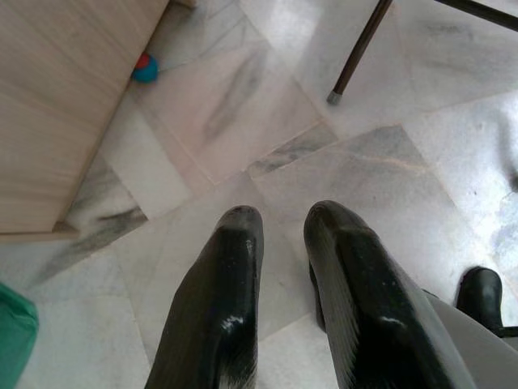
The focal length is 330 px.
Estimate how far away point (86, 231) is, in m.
0.728
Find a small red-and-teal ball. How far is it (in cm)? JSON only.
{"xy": [144, 66], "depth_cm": 70.4}
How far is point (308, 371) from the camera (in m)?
0.645
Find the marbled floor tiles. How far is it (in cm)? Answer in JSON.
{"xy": [267, 113], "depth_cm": 71.6}
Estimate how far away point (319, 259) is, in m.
0.088
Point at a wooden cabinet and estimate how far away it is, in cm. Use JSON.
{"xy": [65, 96], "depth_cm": 51.9}
